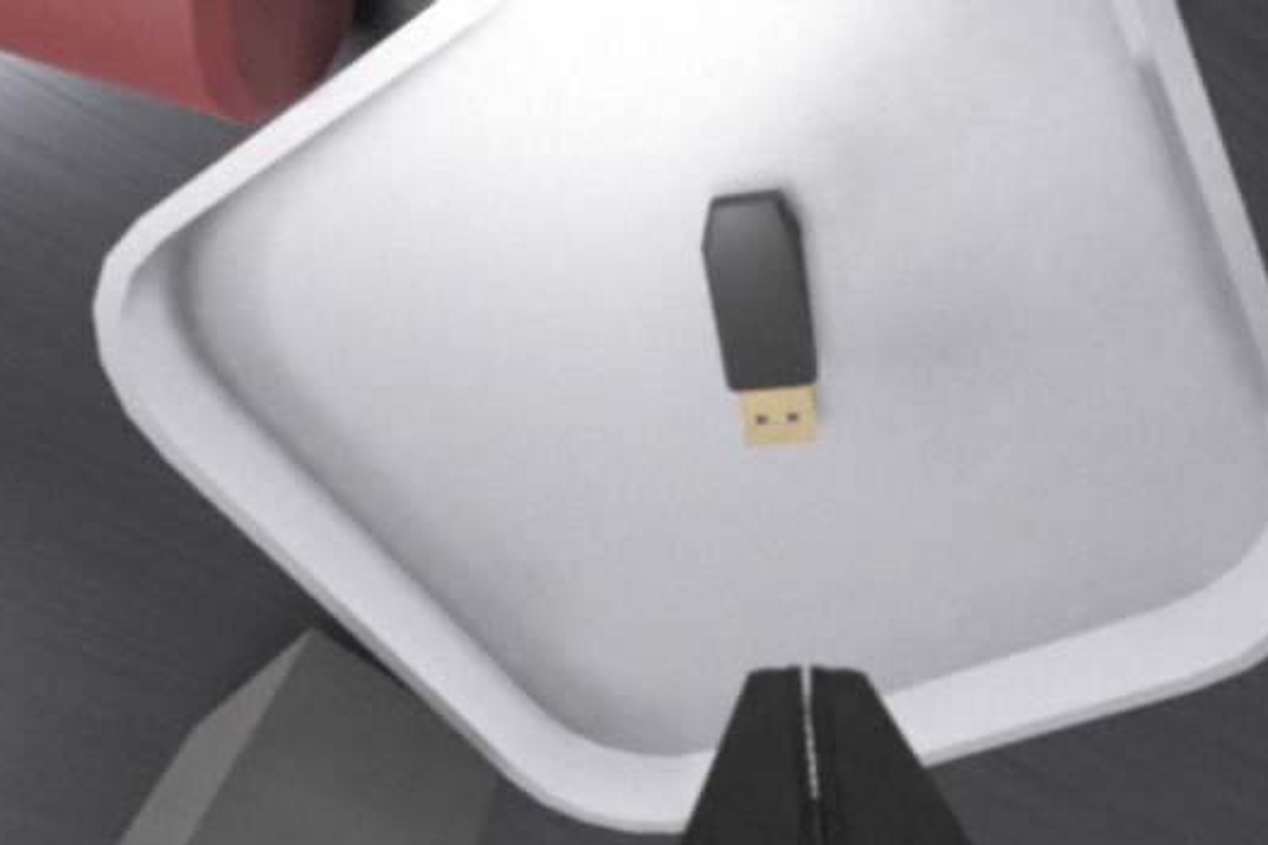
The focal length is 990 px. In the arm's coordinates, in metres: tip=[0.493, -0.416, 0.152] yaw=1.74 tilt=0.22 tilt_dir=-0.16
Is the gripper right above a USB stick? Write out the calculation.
USB stick: at (762, 315)
Spot straight below the gripper: (812, 380)
Error right in the picture ≈ -0.008 m
Error up in the picture ≈ 0.013 m
Picture right, in the arm's axes = (cos(yaw), sin(yaw)) = (cos(1.74), sin(1.74)) = (-0.168, 0.986)
Picture up, in the arm's axes = (-sin(yaw), cos(yaw)) = (-0.986, -0.168)
Move = error right × picture right + error up × picture up = -0.008 × (-0.168, 0.986) + 0.013 × (-0.986, -0.168) = (-0.011, -0.010) m
Goal = tip + move = (0.493, -0.416) + (-0.011, -0.010) = (0.482, -0.426) m
Distance to move = √((-0.011)² + (-0.010)²) = 0.015 m
Lined up (within 0.02 m)? 0.015 < 0.02, so yes
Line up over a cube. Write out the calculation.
Cube: at (317, 778)
Spot straight below the gripper: (812, 380)
Error right in the picture ≈ -0.097 m
Error up in the picture ≈ -0.085 m
Picture right, in the arm's axes = (cos(yaw), sin(yaw)) = (cos(1.74), sin(1.74)) = (-0.168, 0.986)
Picture up, in the arm's axes = (-sin(yaw), cos(yaw)) = (-0.986, -0.168)
Move = error right × picture right + error up × picture up = -0.097 × (-0.168, 0.986) + (-0.085) × (-0.986, -0.168) = (0.100, -0.081) m
Goal = tip + move = (0.493, -0.416) + (0.100, -0.081) = (0.593, -0.497) m
Distance to move = √(0.100² + (-0.081)²) = 0.129 m
Lined up before moving (within 0.02 m)? 0.129 ≥ 0.02, so no
